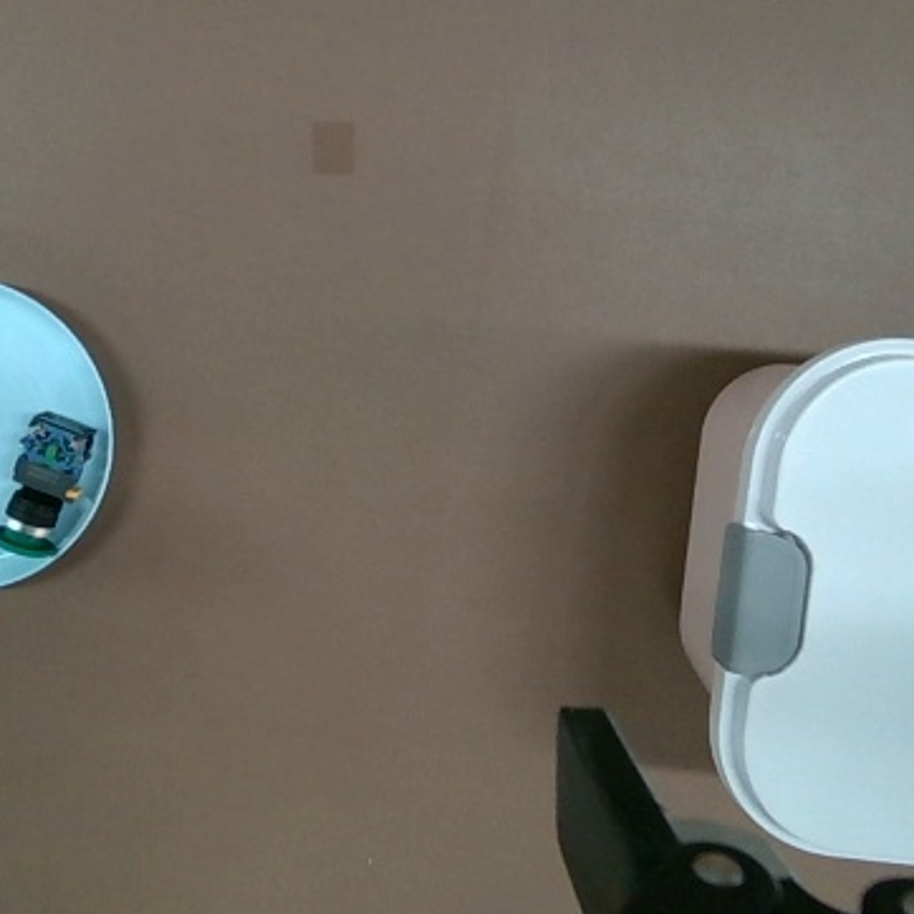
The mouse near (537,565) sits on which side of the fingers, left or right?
No mouse in this image.

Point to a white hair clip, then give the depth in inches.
Not visible.

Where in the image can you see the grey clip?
(766,602)

